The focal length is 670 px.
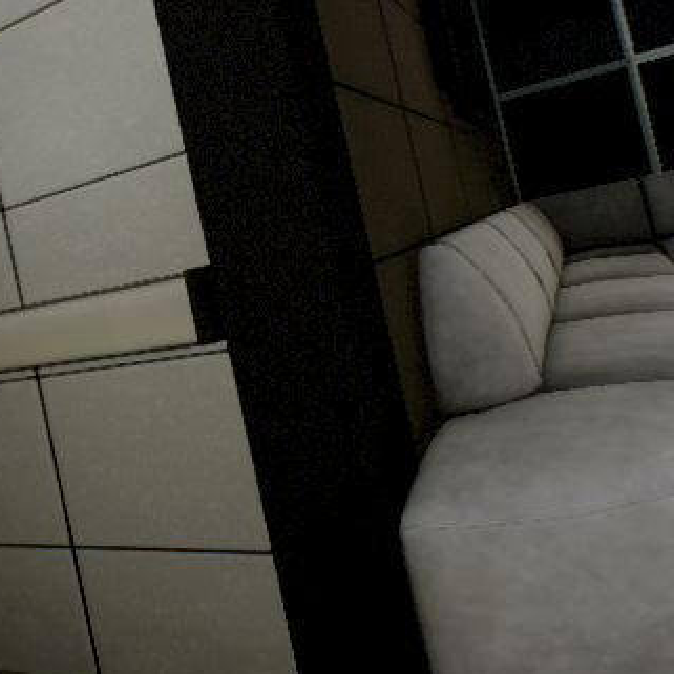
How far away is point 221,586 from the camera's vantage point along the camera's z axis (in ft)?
5.77

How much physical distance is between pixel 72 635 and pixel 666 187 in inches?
208

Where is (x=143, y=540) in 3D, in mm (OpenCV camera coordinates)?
(-522, 529, 1813)

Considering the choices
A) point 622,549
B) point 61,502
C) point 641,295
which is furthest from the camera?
point 641,295

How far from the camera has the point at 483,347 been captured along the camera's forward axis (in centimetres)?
208

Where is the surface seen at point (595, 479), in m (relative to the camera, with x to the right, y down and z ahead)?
(0.50, 0.27, 1.55)

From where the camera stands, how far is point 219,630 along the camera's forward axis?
1.79 metres

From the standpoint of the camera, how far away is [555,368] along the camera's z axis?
2398mm

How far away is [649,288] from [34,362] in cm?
285

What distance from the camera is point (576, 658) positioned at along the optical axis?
1.53m

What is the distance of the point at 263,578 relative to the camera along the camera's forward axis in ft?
5.62

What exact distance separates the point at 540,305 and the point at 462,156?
1.19 metres

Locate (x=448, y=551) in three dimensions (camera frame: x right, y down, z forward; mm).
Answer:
(205, 419, 1524)

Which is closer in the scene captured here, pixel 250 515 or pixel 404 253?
pixel 250 515

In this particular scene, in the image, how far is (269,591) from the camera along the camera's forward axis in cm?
171

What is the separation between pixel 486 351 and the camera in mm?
2081

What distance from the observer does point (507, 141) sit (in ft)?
19.8

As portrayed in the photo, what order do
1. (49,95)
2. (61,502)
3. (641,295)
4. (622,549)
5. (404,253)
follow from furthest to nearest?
1. (641,295)
2. (404,253)
3. (61,502)
4. (49,95)
5. (622,549)

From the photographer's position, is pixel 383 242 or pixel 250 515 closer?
pixel 250 515

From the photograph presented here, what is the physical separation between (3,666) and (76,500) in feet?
2.22

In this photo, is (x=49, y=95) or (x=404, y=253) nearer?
(x=49, y=95)

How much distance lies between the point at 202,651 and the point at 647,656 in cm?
99

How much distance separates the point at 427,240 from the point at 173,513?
133 centimetres
